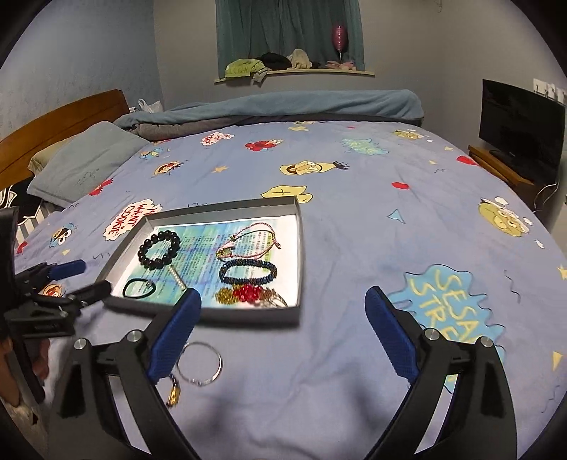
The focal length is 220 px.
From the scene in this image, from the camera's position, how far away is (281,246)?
11.42 inches

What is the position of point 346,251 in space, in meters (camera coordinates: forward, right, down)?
(0.269, 0.084, 0.025)

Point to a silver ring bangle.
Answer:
(200, 364)

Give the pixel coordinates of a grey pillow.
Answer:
(89, 163)

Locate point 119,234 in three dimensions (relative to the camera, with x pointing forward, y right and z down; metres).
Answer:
(0.374, -0.343, 0.005)

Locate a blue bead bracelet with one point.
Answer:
[248, 271]

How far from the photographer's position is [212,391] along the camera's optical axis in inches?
5.83

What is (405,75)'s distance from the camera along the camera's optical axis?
151.6cm

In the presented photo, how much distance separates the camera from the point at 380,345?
6.48 inches

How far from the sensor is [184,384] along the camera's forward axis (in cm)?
15.2

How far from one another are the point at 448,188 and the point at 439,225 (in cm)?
16.2

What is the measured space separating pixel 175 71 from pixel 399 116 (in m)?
2.235

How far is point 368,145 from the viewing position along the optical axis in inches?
23.67

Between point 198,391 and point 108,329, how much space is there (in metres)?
0.166

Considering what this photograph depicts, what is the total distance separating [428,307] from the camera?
0.592ft

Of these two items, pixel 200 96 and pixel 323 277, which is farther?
pixel 200 96

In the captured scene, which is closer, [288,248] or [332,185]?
[288,248]

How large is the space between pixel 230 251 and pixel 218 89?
2224 millimetres

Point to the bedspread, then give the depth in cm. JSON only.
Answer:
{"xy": [354, 230], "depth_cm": 29.8}

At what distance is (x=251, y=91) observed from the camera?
185.3 centimetres

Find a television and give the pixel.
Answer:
[521,131]

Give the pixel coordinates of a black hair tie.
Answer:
(139, 287)
